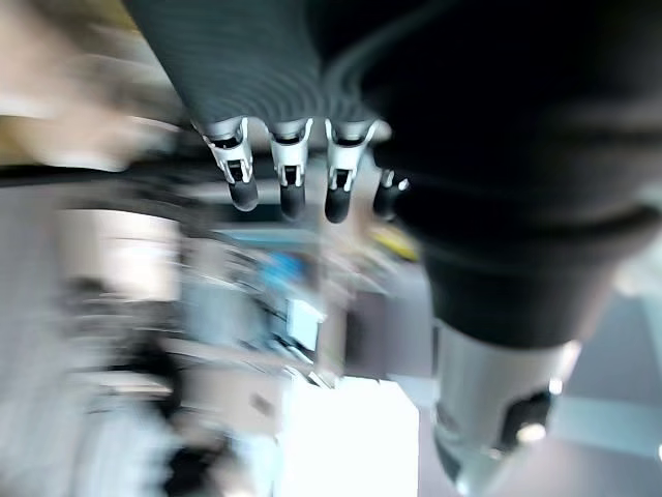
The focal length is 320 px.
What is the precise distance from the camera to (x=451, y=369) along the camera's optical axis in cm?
15.3

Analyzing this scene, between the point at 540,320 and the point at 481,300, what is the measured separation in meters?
0.021

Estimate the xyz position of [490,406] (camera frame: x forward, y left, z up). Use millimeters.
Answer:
(148, -70, -63)

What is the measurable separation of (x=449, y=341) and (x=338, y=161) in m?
0.115

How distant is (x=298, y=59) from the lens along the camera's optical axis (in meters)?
0.068

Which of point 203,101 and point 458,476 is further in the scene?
point 458,476

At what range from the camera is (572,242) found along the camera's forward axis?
93 mm

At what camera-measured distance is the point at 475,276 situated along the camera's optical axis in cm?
10.7

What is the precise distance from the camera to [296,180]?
0.658 feet

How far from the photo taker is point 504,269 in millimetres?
101

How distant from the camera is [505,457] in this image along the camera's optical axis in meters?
0.170

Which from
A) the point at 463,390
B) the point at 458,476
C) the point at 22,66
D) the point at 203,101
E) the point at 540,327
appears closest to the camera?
the point at 203,101

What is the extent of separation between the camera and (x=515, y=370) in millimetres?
129

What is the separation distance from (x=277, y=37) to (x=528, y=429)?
0.617 ft

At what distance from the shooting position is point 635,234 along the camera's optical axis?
0.220ft

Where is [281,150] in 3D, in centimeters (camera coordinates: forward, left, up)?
(17.7, 3.1, 6.5)

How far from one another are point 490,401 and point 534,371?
2.7 cm

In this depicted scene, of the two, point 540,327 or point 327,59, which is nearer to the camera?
point 327,59

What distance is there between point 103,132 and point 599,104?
51.0 centimetres

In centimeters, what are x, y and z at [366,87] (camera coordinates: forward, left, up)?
(6.3, -0.6, 3.6)

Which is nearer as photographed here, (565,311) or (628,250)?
(628,250)

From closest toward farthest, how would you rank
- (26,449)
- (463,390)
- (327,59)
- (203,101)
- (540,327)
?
(327,59)
(203,101)
(540,327)
(463,390)
(26,449)

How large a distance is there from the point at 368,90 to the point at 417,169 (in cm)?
2.1
